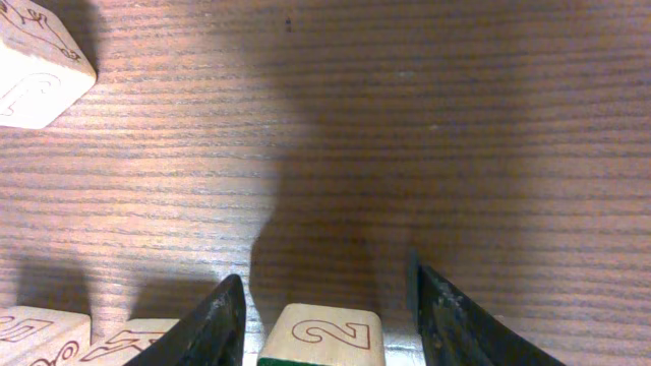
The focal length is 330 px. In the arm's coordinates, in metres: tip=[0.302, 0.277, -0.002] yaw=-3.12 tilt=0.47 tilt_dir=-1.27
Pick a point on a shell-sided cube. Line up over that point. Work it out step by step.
Shell-sided cube: pixel (48, 75)
Going straight down, the gripper lands at: (321, 302)
Offset right in the image ~ -0.078 m
Offset up in the image ~ 0.065 m
Image right, in the arm's axes = (cos(yaw), sin(yaw)) = (cos(-3.12), sin(-3.12)) = (-1.000, -0.022)
Image up, in the arm's axes = (-sin(yaw), cos(yaw)) = (0.022, -1.000)
Move = offset right * image right + offset up * image up = -0.078 * (-1.000, -0.022) + 0.065 * (0.022, -1.000) = (0.079, -0.063) m
Target = tip + move = (0.302, 0.277) + (0.079, -0.063) = (0.381, 0.214) m
Distance to move = sqrt(0.079**2 + (-0.063)**2) = 0.101 m
Lined up already (within 0.02 m)? 0.101 >= 0.02, so no
